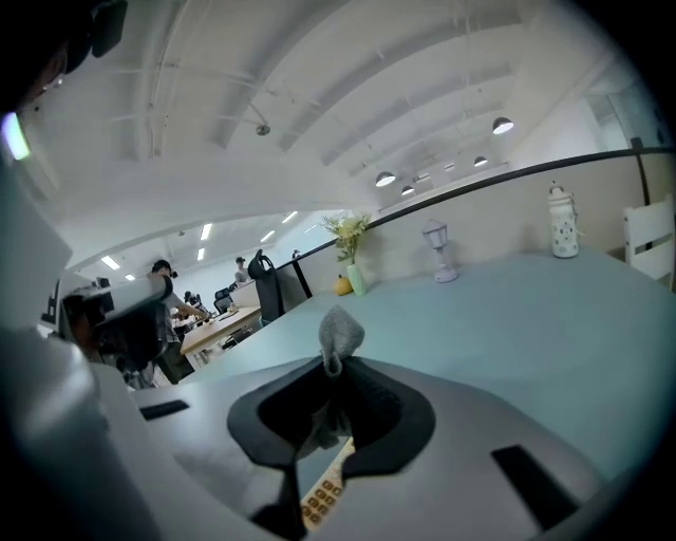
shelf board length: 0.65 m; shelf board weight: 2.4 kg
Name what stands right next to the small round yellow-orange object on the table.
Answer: A green vase with flowers
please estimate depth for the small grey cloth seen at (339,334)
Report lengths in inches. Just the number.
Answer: 3.9
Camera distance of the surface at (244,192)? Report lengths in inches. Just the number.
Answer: 88.2
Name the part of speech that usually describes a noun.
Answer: An adjective
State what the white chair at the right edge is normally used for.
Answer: Sitting on
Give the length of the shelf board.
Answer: The shelf board is 0.65 m long.
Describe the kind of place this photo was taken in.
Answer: It is a large indoor room like an open office or workshop, with a white ceiling and hanging lamps.
